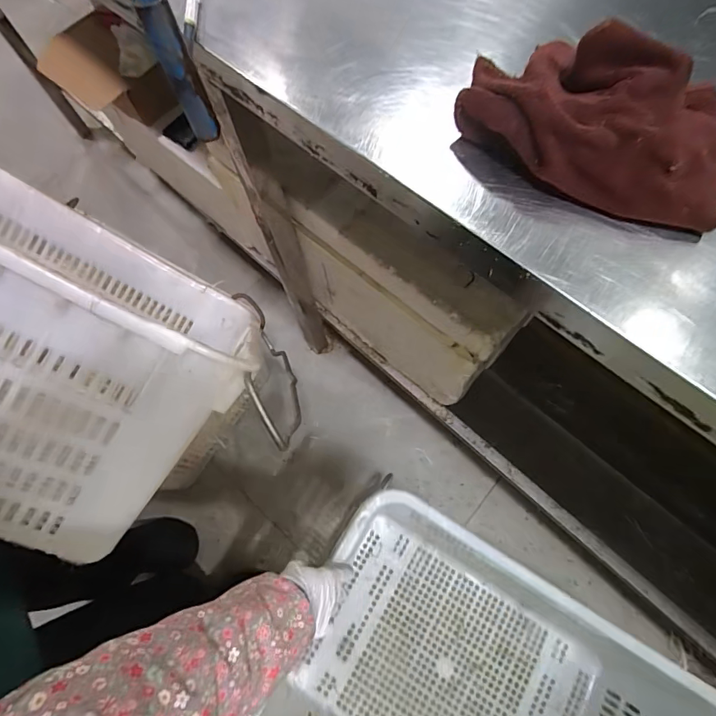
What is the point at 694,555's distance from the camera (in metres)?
0.944

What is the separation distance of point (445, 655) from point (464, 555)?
0.608ft

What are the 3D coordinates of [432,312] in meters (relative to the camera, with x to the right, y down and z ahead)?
(0.100, -0.062, 0.587)

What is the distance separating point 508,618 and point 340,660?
341 millimetres

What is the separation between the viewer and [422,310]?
23.65 inches

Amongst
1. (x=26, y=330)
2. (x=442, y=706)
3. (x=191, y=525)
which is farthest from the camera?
(x=191, y=525)

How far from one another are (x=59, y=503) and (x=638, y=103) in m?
0.593

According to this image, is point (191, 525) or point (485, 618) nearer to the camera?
point (485, 618)

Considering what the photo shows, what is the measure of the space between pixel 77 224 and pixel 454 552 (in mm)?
931

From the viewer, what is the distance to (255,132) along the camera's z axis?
0.653 metres

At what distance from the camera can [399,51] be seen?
1.175ft

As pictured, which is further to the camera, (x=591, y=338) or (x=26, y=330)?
(x=26, y=330)

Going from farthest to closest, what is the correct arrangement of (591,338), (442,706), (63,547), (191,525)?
(191,525) → (442,706) → (63,547) → (591,338)

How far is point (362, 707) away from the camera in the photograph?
2.759 ft

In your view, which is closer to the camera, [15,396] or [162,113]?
[15,396]

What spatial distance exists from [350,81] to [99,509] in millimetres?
477

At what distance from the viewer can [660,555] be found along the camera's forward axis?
96.3 cm

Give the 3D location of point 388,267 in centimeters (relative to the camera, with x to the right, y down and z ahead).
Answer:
(4.1, -12.2, 58.6)

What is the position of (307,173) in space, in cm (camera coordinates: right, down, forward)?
(-8.0, -29.1, 67.8)

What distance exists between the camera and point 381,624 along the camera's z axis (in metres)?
0.885

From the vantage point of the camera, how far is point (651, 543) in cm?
96.4

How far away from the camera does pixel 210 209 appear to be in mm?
989

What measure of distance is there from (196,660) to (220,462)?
0.781 metres
